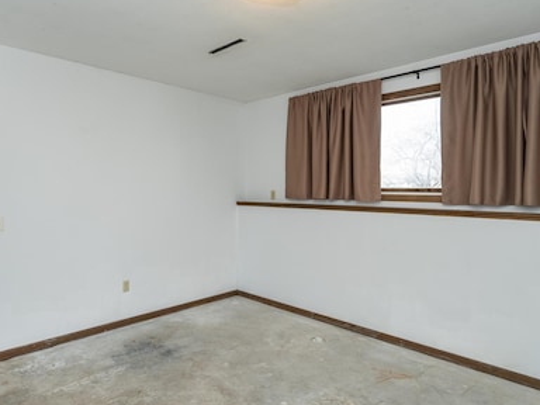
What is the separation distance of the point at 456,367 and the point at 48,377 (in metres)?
3.12

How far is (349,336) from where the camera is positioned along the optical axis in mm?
3737

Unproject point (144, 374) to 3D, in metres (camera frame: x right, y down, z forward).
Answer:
(-0.95, 1.29, 2.69)

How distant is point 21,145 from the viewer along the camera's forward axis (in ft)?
9.03

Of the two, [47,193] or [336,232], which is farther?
[336,232]

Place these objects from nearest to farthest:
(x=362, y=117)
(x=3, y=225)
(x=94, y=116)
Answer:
(x=3, y=225) < (x=94, y=116) < (x=362, y=117)

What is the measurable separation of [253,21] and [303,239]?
8.08 ft

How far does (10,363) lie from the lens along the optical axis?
2.64 metres

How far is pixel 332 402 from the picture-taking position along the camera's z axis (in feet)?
8.45

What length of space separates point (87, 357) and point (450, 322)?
299cm

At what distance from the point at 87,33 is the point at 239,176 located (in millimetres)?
2805

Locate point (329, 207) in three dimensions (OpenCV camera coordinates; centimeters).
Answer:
(58, 5, 411)

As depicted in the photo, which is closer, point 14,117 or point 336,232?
point 14,117

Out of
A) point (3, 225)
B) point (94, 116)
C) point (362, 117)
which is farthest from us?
point (362, 117)

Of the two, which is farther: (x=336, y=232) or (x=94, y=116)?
(x=336, y=232)

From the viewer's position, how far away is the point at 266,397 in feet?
8.40

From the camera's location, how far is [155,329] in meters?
3.55

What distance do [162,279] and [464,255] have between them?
283cm

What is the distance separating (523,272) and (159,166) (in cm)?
326

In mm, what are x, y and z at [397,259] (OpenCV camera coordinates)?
(1107, 513, 3682)

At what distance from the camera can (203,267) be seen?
447cm

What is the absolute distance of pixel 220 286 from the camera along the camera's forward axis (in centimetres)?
472

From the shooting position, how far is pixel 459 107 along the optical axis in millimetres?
3368
